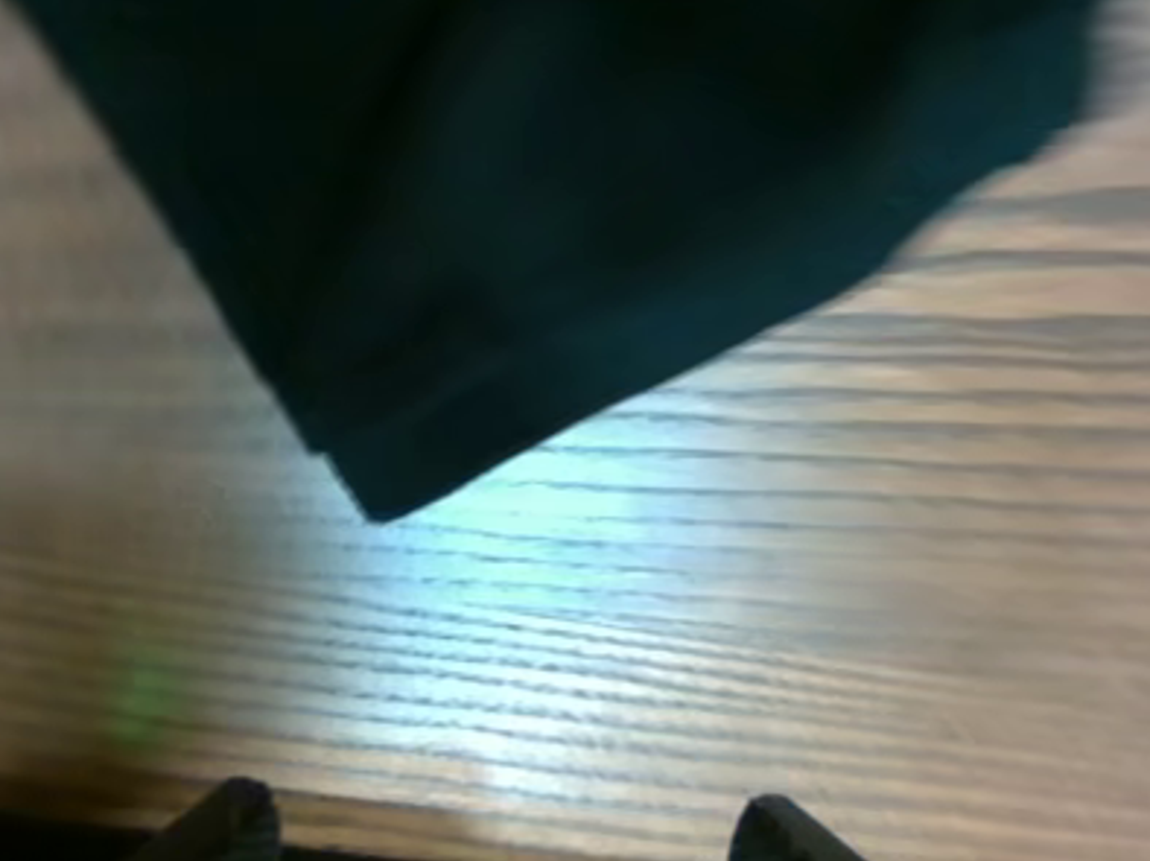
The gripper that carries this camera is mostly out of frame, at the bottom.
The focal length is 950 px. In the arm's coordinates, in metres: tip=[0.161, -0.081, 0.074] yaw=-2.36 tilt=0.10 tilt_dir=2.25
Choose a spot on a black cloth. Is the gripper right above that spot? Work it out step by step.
Black cloth: at (512, 176)
Spot straight below the gripper: (513, 434)
Offset right in the picture ~ -0.001 m
Offset up in the picture ~ 0.045 m
Picture right, in the arm's axes = (cos(yaw), sin(yaw)) = (cos(-2.36), sin(-2.36)) = (-0.710, -0.704)
Picture up, in the arm's axes = (-sin(yaw), cos(yaw)) = (0.704, -0.710)
Move = offset right * picture right + offset up * picture up = -0.001 * (-0.710, -0.704) + 0.045 * (0.704, -0.710) = (0.032, -0.031) m
Target = tip + move = (0.161, -0.081) + (0.032, -0.031) = (0.193, -0.112) m
Length of the move = sqrt(0.032**2 + (-0.031)**2) = 0.045 m
Lined up (within 0.02 m)? 0.045 >= 0.02, so no
